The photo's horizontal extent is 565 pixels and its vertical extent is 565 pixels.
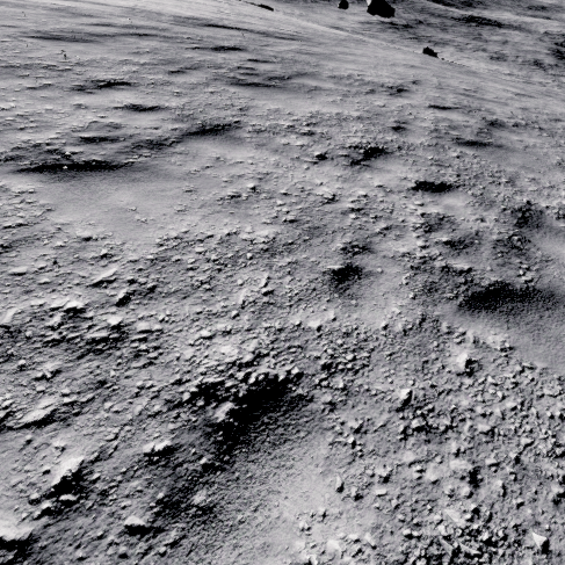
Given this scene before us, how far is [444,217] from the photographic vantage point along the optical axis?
3911mm

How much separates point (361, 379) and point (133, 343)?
139 cm

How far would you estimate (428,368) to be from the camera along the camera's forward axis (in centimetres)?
241

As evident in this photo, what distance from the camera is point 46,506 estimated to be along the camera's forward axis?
1.70 m

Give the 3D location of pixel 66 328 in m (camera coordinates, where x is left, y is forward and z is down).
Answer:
(1.28, 2.37, 0.27)

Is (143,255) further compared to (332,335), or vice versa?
(143,255)

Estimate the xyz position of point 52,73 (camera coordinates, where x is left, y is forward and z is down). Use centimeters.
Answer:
(352, 591, -324)

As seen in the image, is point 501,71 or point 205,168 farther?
point 501,71

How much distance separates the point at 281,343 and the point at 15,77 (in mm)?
6035

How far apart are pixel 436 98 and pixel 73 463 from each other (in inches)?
359

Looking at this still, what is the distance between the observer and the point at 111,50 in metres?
7.36

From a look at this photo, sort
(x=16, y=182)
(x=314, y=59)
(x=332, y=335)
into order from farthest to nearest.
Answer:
(x=314, y=59), (x=16, y=182), (x=332, y=335)

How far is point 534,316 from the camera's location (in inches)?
115

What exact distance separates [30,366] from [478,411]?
2582 mm

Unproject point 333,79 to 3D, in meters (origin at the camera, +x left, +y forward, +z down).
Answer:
(-1.14, 7.89, -4.48)

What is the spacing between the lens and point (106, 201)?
341 cm

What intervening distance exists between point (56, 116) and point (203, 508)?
4.87m

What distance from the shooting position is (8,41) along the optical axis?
7.02m

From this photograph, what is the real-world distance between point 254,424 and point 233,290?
3.32 feet

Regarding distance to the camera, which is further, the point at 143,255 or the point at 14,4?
the point at 14,4

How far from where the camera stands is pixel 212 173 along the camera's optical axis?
13.2 feet

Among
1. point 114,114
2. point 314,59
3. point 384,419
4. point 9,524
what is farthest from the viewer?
point 314,59

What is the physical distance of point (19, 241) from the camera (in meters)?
2.89
